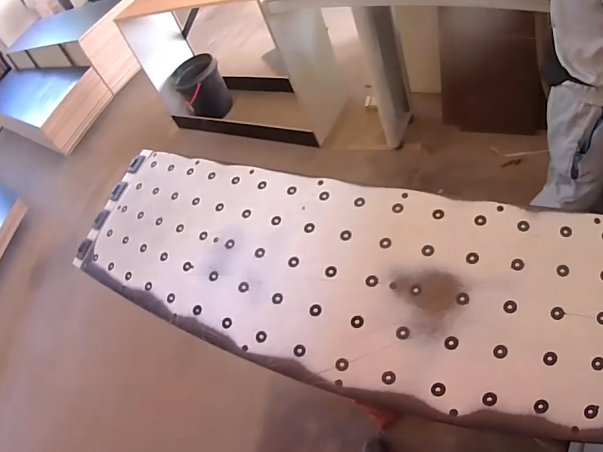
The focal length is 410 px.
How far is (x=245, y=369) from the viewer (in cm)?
178.1

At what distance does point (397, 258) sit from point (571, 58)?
68.6 cm

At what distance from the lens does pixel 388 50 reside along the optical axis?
1.728 metres

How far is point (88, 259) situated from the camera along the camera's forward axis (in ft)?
3.253

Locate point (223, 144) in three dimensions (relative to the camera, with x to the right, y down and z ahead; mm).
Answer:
(-496, -489, 2520)

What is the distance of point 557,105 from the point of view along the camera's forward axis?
37.05 inches

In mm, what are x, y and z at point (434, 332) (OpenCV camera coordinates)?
(198, 170, 606)

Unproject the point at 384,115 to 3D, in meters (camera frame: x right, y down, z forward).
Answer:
(0.378, -0.512, 1.843)

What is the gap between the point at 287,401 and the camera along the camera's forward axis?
1.651 meters

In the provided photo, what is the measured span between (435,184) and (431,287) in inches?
53.56

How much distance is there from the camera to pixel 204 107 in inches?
100.86

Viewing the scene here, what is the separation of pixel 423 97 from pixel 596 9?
145.6 cm

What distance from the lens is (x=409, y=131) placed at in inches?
81.96

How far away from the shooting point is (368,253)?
724 millimetres

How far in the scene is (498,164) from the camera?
1858mm

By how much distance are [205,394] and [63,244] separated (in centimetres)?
138.4

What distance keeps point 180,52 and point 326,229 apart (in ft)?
7.727
